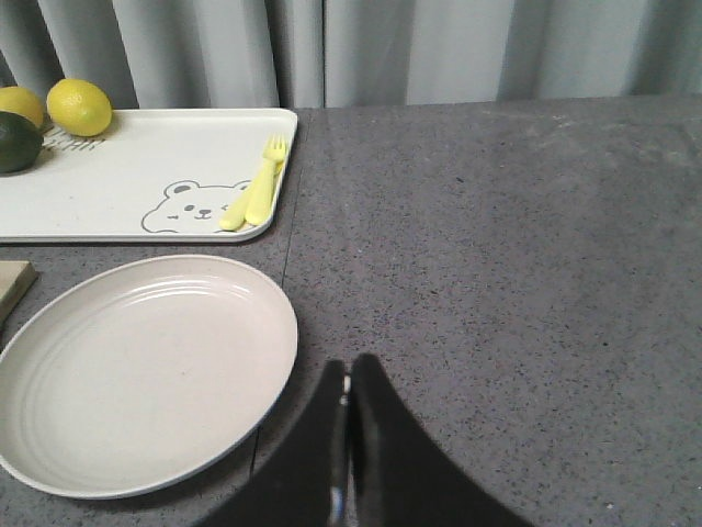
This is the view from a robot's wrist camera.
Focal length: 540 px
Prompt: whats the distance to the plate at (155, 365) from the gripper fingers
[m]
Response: 0.303

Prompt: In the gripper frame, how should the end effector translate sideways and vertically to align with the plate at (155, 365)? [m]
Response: 0.140 to the left and 0.138 down

